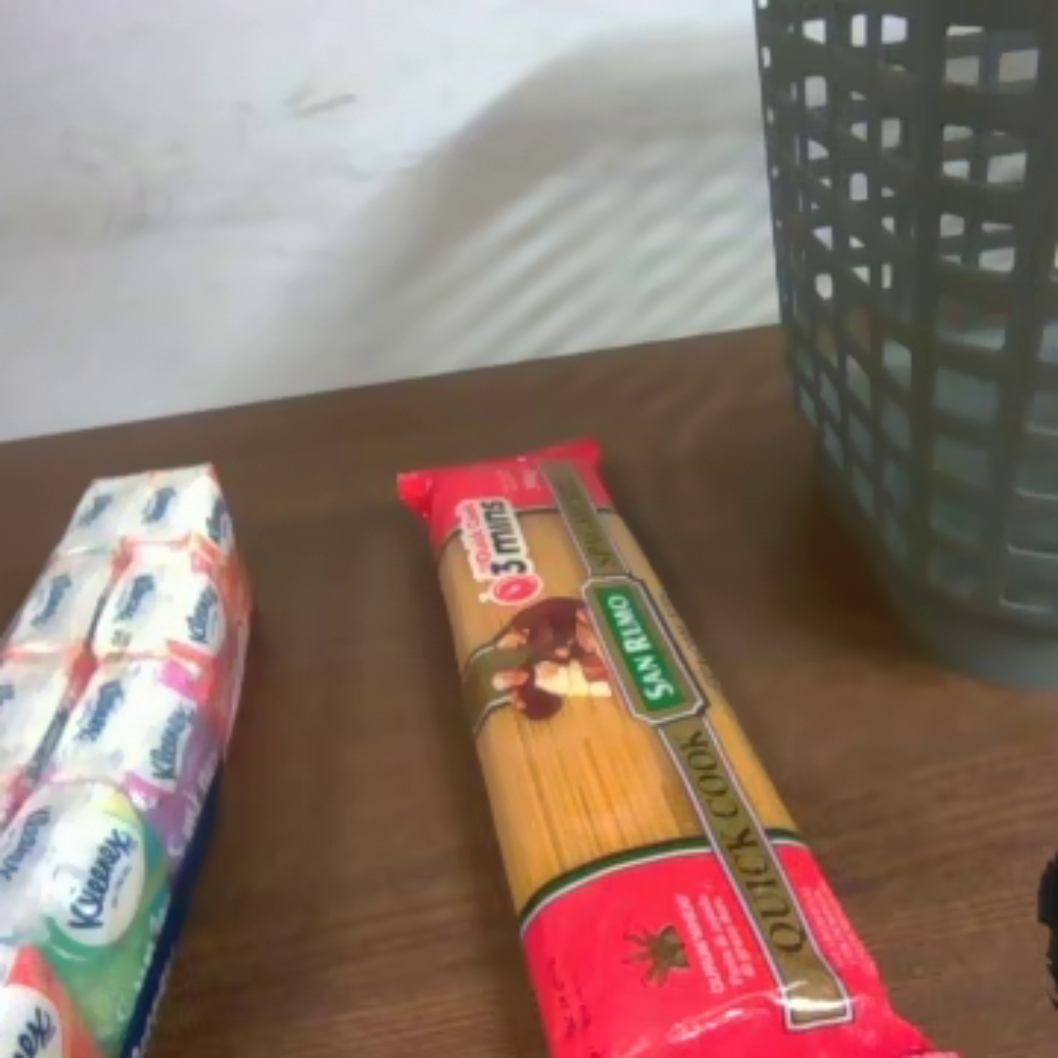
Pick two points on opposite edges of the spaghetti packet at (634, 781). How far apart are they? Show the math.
Actual size ≈ 8.3 cm
Endpoints: (504, 855), (737, 724)
Size in pixels = √((737 − 504)² + (855 − 724)²) = 267 px
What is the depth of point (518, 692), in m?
0.321
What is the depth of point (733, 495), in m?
0.467
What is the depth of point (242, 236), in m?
0.563
